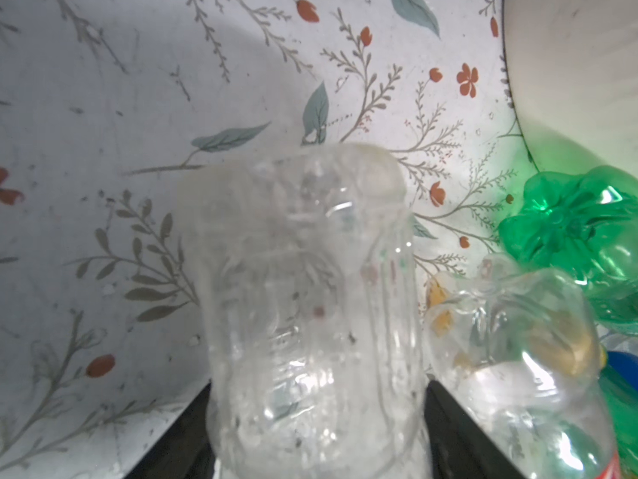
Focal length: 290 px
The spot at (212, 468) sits 8.6 centimetres from the camera.
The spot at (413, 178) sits 14.1 centimetres from the camera.
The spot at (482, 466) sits 6.3 centimetres from the camera.
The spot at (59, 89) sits 8.4 centimetres from the camera.
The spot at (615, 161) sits 14.3 centimetres from the camera.
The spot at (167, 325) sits 10.0 centimetres from the camera.
